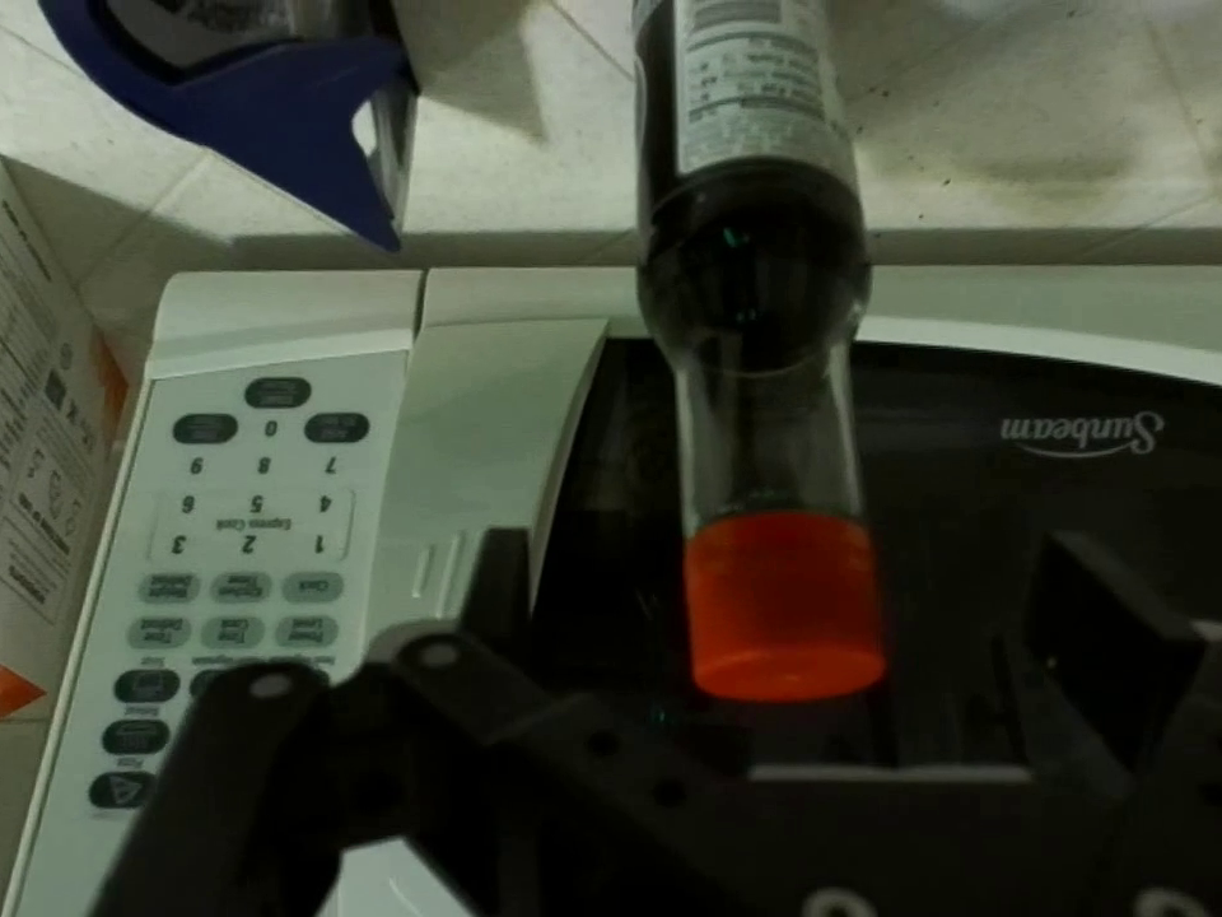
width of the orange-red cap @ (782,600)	3 cm.
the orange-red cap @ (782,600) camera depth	15 cm.
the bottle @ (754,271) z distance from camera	17 cm.
